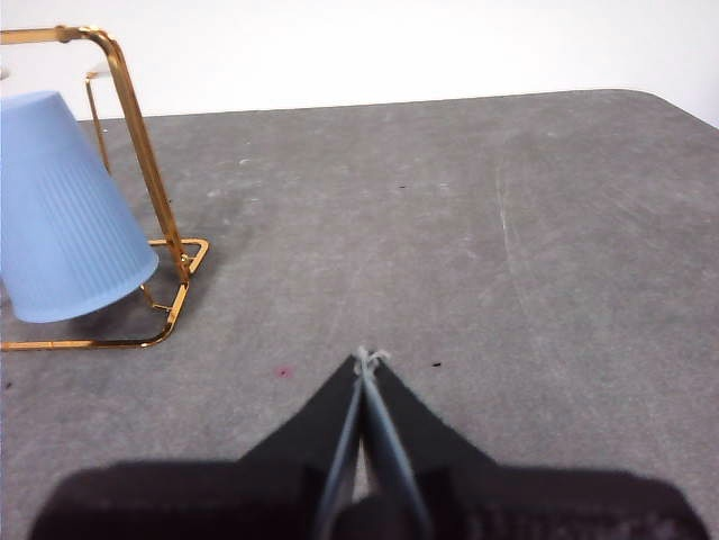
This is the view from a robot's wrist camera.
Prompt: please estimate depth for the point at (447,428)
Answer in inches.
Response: 3.6 inches from the camera.

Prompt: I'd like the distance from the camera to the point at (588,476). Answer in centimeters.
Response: It's 5.7 centimeters away.

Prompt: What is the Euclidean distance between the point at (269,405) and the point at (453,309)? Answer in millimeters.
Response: 133 millimeters

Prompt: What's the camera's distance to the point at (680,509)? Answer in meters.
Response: Its depth is about 0.054 meters.

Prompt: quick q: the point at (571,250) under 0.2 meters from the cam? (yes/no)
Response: no

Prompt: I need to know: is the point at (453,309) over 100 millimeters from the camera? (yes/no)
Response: yes

